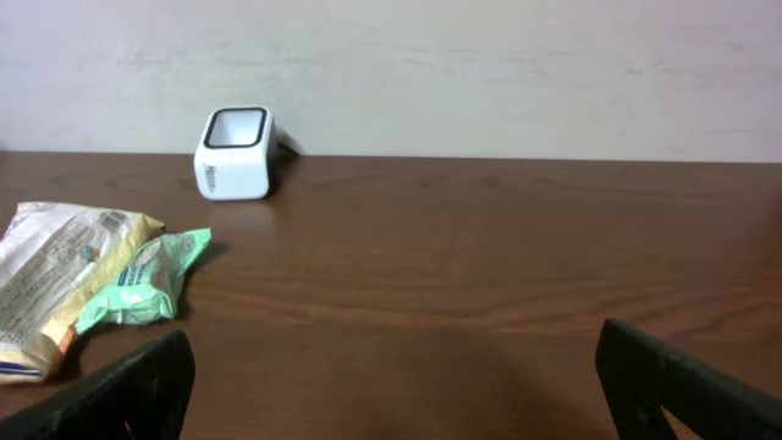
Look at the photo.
Suppose scene points in front of the lens get negative z values. Which object's z is the maximum of the two, the green packet @ column 137, row 300 or the white barcode scanner @ column 237, row 147? Answer in JSON.
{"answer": "the green packet"}

If a grasp were aimed at the exact centre of this view, on which side of the green packet @ column 137, row 300 would the gripper close, left or right? Answer in JSON.
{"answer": "right"}

Suppose the lens is sharp at the distance of the white barcode scanner @ column 237, row 147. Is the green packet @ column 137, row 300 blurry from being behind the focus or in front of the focus? Answer in JSON.
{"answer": "in front of the focus"}

If the white barcode scanner @ column 237, row 147 swapped spots with whatever lies at the centre of the frame, would the centre item head left or right? Answer in JSON.
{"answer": "left"}

If this photo were rotated 180 degrees, would the white barcode scanner @ column 237, row 147 end up left of centre? Answer in JSON.
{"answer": "no"}

